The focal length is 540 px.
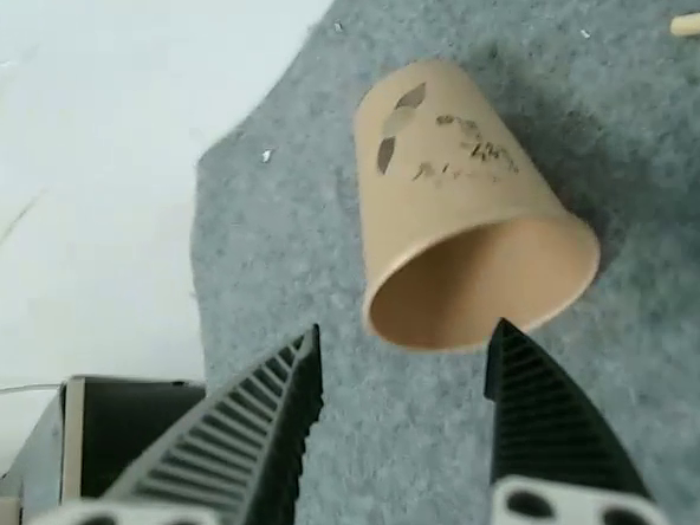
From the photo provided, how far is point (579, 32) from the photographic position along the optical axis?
216 mm

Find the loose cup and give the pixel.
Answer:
(453, 201)

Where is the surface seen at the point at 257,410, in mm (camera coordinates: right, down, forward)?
(-17, 27, 100)

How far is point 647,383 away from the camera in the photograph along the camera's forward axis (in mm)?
174

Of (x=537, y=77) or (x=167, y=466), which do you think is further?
(x=537, y=77)

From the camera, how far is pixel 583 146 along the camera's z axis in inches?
8.18

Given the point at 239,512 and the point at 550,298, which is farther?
the point at 550,298

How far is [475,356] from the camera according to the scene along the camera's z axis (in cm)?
22.4

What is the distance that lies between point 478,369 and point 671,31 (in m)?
0.14

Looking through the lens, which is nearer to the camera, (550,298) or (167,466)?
(167,466)

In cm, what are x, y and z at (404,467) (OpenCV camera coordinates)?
(2.5, 9.2, 24.4)

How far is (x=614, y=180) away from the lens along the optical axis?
196 millimetres

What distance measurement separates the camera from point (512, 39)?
0.784 ft

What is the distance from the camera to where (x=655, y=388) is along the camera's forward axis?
172 mm

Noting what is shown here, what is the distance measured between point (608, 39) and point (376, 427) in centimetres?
19.3

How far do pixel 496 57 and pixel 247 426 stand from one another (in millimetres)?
209

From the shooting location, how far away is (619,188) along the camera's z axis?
0.20 m

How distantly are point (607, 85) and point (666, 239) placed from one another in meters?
0.07
